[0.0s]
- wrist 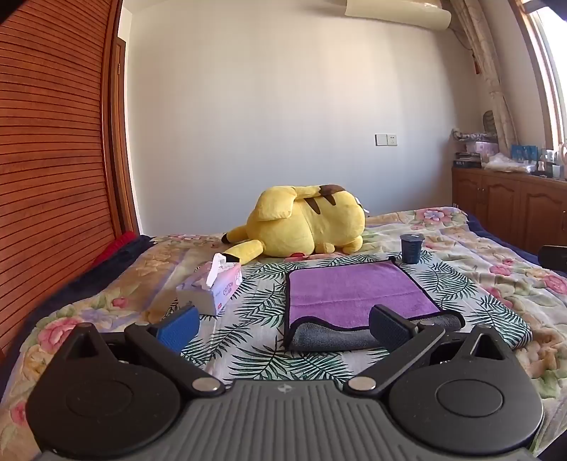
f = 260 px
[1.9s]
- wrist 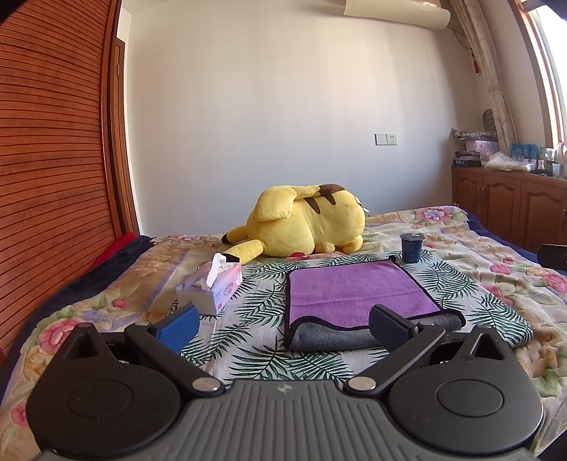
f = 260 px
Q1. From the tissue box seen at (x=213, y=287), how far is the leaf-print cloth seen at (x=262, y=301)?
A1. 11cm

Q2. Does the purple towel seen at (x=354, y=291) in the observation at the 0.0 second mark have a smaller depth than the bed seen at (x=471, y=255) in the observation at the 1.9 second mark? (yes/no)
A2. yes

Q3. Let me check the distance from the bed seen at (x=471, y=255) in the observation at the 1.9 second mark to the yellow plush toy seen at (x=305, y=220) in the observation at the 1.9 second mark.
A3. 54cm

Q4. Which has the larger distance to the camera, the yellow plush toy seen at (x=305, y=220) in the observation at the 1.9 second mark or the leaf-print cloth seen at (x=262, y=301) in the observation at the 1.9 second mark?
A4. the yellow plush toy

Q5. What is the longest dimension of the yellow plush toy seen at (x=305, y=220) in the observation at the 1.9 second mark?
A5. 38cm

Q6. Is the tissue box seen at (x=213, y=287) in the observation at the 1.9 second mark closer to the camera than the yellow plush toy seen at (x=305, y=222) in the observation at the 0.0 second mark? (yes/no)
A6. yes

